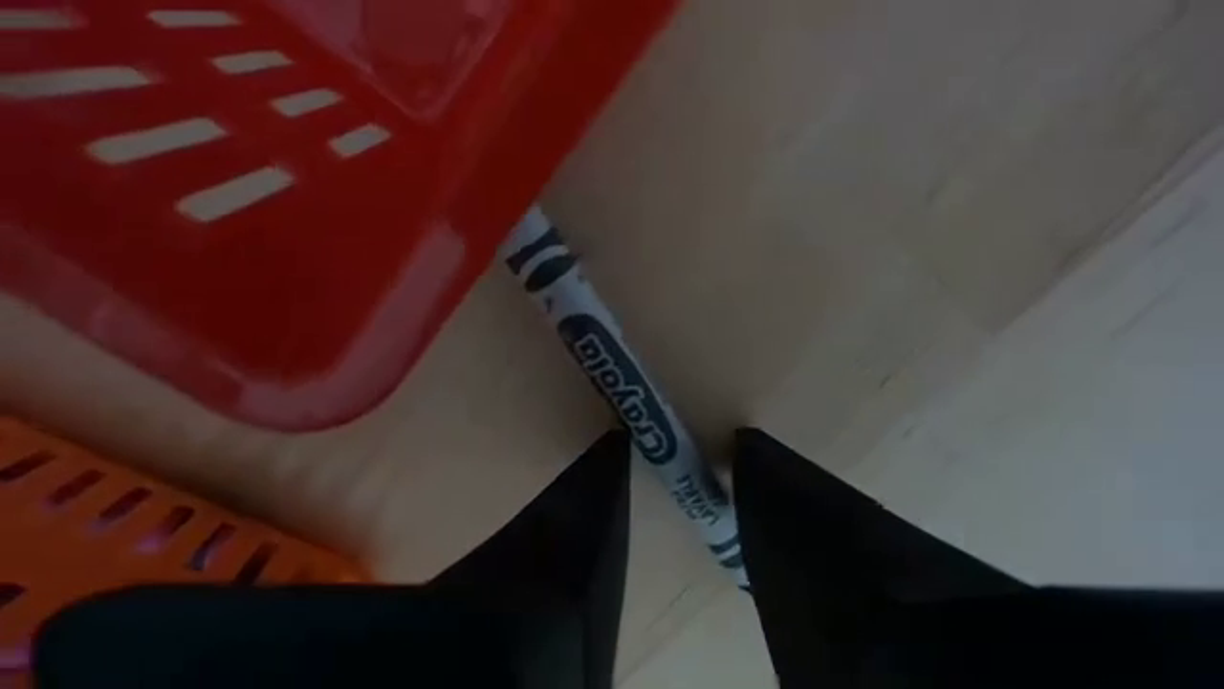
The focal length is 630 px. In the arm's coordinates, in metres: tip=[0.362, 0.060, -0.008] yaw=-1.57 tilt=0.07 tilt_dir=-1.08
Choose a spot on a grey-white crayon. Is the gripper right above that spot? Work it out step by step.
Grey-white crayon: pixel (620, 391)
Going straight down, the gripper lands at: (680, 452)
Gap right in the image ~ -0.010 m
Gap up in the image ~ 0.013 m
Image right, in the arm's axes = (cos(yaw), sin(yaw)) = (cos(-1.57), sin(-1.57)) = (0.001, -1.000)
Image up, in the arm's axes = (-sin(yaw), cos(yaw)) = (1.000, 0.001)
Move = gap right * image right + gap up * image up = -0.010 * (0.001, -1.000) + 0.013 * (1.000, 0.001) = (0.013, 0.010) m
Goal = tip + move = (0.362, 0.060) + (0.013, 0.010) = (0.375, 0.070) m
Length of the move = sqrt(0.013**2 + 0.010**2) = 0.016 m
Lined up (within 0.02 m)? 0.016 < 0.02, so yes
